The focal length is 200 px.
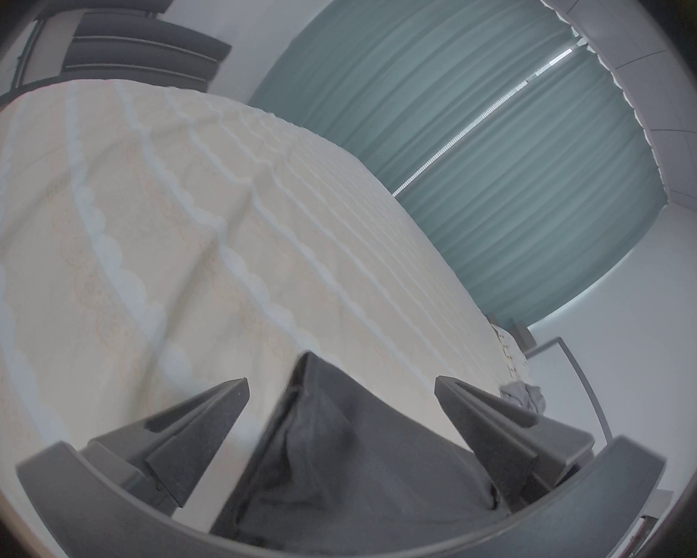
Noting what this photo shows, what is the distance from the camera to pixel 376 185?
0.92m

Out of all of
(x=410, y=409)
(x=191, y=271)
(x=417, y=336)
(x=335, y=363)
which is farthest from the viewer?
(x=417, y=336)

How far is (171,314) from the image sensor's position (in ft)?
0.28

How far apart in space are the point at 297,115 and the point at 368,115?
1.995 ft

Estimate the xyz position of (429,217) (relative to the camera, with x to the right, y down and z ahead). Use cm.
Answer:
(59.2, -44.9, 140.3)

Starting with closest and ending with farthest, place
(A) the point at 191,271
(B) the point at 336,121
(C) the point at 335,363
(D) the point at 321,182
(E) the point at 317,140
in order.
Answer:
(A) the point at 191,271 → (C) the point at 335,363 → (D) the point at 321,182 → (E) the point at 317,140 → (B) the point at 336,121

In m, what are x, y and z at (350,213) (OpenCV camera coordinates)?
(0.004, -0.126, 0.382)

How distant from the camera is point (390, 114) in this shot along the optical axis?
119.3cm

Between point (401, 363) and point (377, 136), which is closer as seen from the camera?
point (401, 363)

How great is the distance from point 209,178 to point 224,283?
0.13 meters

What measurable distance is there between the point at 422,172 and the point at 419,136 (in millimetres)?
260

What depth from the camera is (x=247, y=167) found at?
226 mm

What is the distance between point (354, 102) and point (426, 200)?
91.8 cm

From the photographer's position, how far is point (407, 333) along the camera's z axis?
27.4 cm

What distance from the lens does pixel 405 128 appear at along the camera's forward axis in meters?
1.21

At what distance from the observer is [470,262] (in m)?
1.44

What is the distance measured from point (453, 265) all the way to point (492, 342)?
742 mm

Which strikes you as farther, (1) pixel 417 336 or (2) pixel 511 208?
(2) pixel 511 208

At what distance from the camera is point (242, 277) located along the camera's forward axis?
0.14 meters

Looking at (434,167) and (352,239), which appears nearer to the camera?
(352,239)

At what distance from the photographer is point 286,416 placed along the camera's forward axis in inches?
4.08

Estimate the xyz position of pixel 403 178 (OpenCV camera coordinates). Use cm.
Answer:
(39.7, -72.2, 135.5)

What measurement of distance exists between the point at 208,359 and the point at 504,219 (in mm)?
1719
